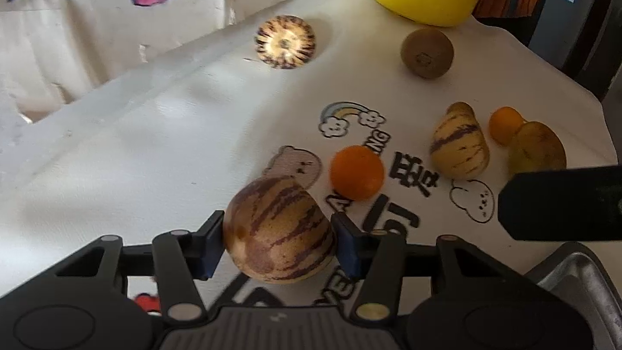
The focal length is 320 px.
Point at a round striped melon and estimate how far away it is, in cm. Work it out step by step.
Pixel: (285, 42)
Opposite edges: (255, 42), (315, 42)
Size in the image = 315 - 255 = 60 px
Actual size ≈ 5.1 cm
Depth = focal length · actual size / size in the image = 320 · 5.1 / 60 = 27.2 cm
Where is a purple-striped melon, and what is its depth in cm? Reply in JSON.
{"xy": [280, 228], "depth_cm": 12.0}
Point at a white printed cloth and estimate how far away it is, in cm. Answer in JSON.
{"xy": [171, 144], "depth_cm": 21.2}
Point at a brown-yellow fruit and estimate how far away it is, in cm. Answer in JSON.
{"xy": [536, 146], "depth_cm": 18.0}
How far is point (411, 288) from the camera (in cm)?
15.2
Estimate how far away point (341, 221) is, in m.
0.13
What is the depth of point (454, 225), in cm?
18.4
